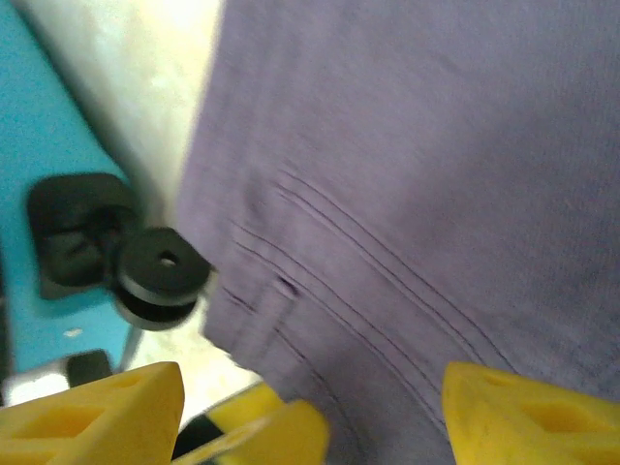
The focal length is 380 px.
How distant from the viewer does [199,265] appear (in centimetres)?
24.7

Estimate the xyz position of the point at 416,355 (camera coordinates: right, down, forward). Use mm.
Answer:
(42, 47, 151)

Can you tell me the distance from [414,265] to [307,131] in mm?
72

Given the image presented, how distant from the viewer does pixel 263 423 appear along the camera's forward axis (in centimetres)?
12.7

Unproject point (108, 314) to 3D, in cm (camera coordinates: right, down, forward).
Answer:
(-15.5, 6.0, 29.2)

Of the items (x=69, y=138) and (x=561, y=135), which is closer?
(x=561, y=135)

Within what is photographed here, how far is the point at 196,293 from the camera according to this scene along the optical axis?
0.789ft

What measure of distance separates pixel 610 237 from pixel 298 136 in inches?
4.59

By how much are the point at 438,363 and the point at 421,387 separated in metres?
0.013

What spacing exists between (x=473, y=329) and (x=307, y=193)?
0.085 metres

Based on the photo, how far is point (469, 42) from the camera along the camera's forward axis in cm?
12.0

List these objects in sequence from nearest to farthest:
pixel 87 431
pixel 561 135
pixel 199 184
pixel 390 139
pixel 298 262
pixel 87 431 < pixel 561 135 < pixel 390 139 < pixel 298 262 < pixel 199 184

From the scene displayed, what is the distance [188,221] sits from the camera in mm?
209

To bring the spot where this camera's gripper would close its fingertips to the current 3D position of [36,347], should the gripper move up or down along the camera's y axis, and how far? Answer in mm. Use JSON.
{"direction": "down", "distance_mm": 41}

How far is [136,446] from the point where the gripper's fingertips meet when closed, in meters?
0.040

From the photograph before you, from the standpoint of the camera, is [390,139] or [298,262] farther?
[298,262]

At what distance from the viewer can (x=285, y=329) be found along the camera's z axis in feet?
0.587

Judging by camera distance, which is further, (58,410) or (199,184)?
(199,184)

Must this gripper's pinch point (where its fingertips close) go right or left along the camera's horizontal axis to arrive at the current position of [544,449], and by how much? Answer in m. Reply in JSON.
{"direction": "right", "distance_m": 0.035}

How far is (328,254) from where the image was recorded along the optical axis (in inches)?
6.51

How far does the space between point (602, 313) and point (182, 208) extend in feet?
0.622

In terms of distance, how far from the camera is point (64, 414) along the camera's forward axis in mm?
71

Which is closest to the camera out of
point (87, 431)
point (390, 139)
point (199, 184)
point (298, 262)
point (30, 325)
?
point (87, 431)

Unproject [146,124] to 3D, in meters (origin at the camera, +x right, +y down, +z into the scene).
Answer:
(-0.118, -0.081, 0.275)

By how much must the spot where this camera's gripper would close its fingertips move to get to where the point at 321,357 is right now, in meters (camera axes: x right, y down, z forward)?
(0.004, 0.020, 0.081)

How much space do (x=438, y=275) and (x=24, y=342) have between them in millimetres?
264

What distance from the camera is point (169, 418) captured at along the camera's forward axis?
0.280ft
